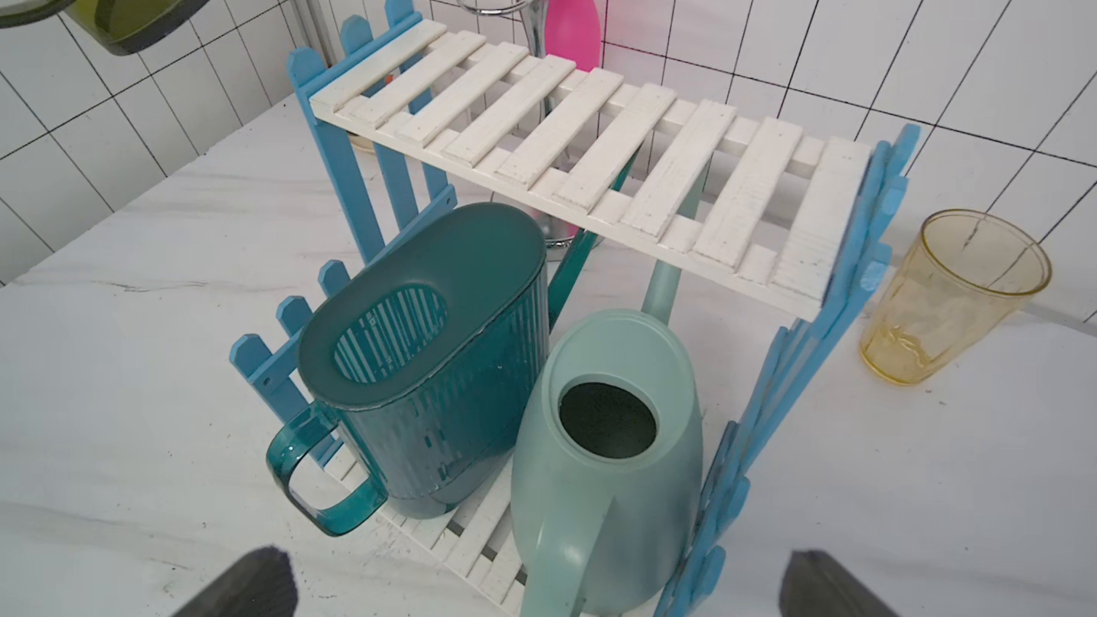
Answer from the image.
To retreat from the yellowish tumbler at (964, 297), should a gripper at the image's centre head left or right in the picture?
left
Sliding the yellowish tumbler at (964, 297) straight sideways out of the frame, which way is the longer trip, left or right?
left
